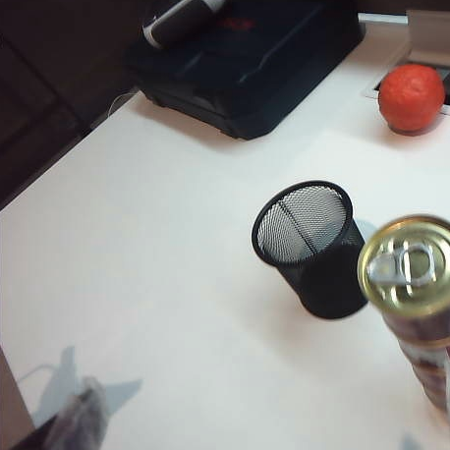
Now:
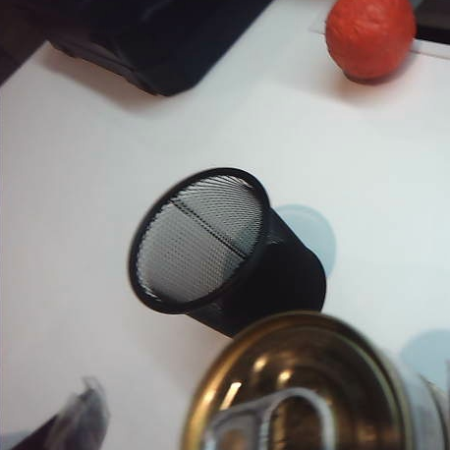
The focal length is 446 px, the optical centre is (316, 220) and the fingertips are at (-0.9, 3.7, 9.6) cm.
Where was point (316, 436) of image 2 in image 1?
[427, 261]
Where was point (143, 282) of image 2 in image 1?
[260, 246]
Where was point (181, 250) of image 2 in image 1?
[279, 236]
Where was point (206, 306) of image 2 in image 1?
[295, 269]
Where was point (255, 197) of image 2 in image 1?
[341, 204]
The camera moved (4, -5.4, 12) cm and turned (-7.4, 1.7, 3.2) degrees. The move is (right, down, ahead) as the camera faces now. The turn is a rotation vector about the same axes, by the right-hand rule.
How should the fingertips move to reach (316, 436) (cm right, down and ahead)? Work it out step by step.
Same point in image 1: (427, 261)
Lens distortion: small
Corrected for the turn = (427, 261) rotated by (7.4, -1.7, -3.2) degrees = (413, 197)
Disparity in y = 197 - 436 = -239 px
Pixels from centre = 197 - 220 = -23 px
Depth = (focal length * move down - pixels from centre * move ahead) / disparity = (446 * (-5.4) - (-23) * 12) / (-239) = (-2408.4 - (-276)) / (-239) = -2132.4 / (-239) = 8.9 cm
Right of the camera = (x - centre x) * depth / focal length = (316 - 316) * 8.9 / 446 = 0.0 cm
Down from the camera = (y - centre y) * depth / focal length = (436 - 220) * 8.9 / 446 = 4.3 cm
Offset = (right, down, depth) - fingertips = (0.0, 4.3, 8.9) - (-0.9, 3.7, 9.6) = (0.9, 0.6, -0.7) cm
If I closed now, would that point be between the fingertips? yes
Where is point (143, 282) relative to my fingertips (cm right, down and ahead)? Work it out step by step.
Same point in image 1: (260, 246)
Lens distortion: small
Corrected for the turn = (260, 246) rotated by (7.4, -1.7, -3.2) degrees = (246, 192)
Disparity in x = 246 - 143 = 103 px
Pixels from centre = 246 - 316 = -70 px
Depth = (focal length * move right - pixels from centre * move ahead) / disparity = (446 * 4 - (-70) * 12) / 103 = (1784 - (-840)) / 103 = 2624 / 103 = 25.5 cm
Right of the camera = (x - centre x) * depth / focal length = (143 - 316) * 25.5 / 446 = -9.9 cm
Down from the camera = (y - centre y) * depth / focal length = (282 - 220) * 25.5 / 446 = 3.5 cm
Offset = (right, down, depth) - fingertips = (-9.9, 3.5, 25.5) - (-0.9, 3.7, 9.6) = (-9.0, -0.2, 15.9) cm
If I closed now, would that point be between the fingertips? no
